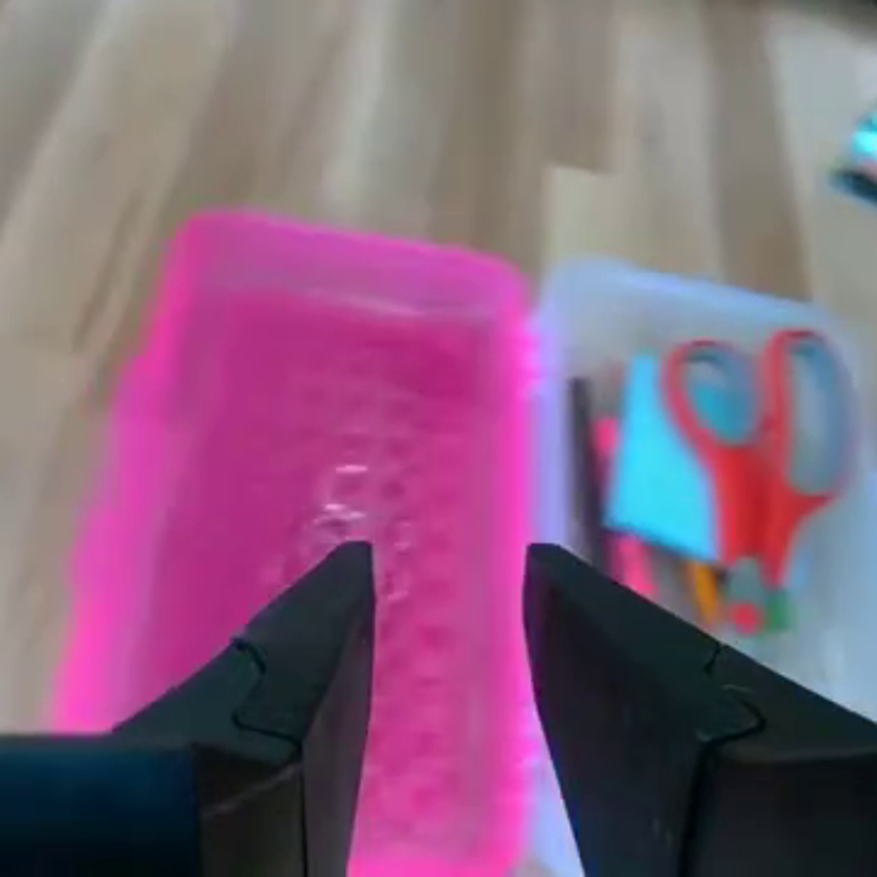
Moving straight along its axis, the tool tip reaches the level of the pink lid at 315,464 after 17.2cm.
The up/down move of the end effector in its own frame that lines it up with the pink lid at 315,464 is 4.9cm down.
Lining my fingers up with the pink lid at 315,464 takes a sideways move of 3.8cm to the left.
